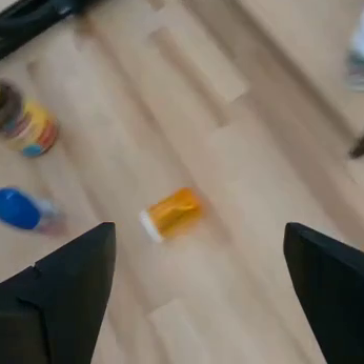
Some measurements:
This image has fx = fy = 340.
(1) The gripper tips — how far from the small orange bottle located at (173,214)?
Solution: That's about 30.2 centimetres.
